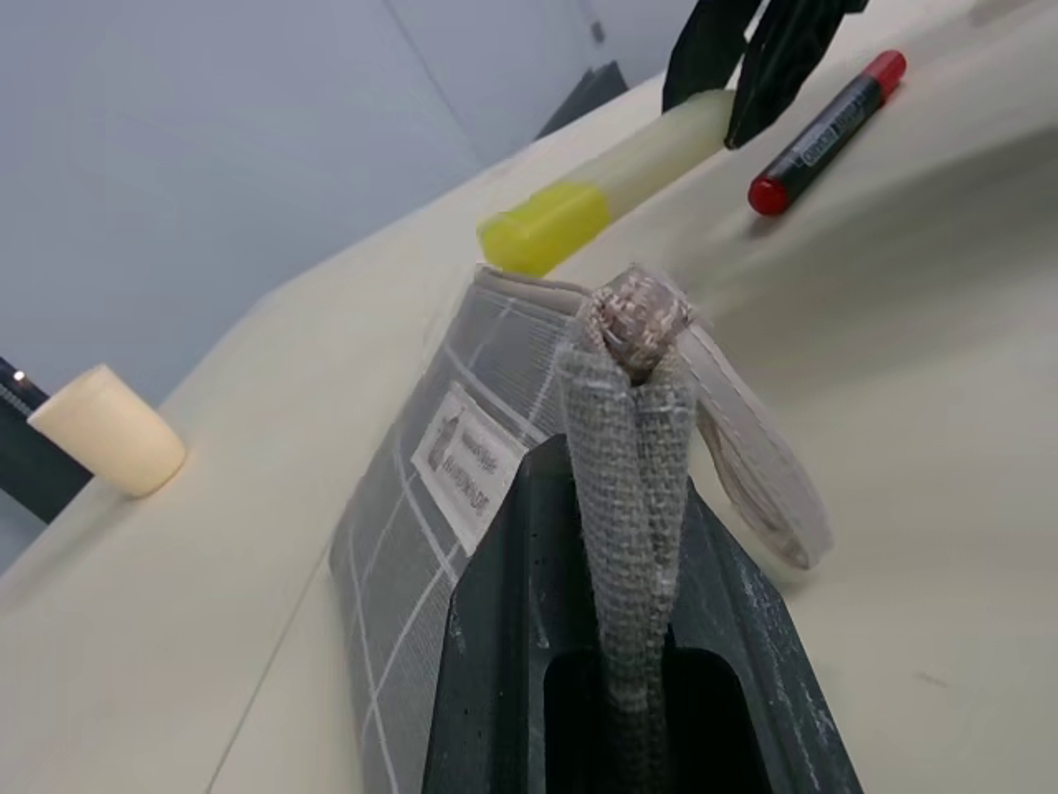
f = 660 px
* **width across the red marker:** 2 centimetres.
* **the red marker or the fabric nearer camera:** The fabric.
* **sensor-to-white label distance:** 16 centimetres.
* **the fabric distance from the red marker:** 28 centimetres.
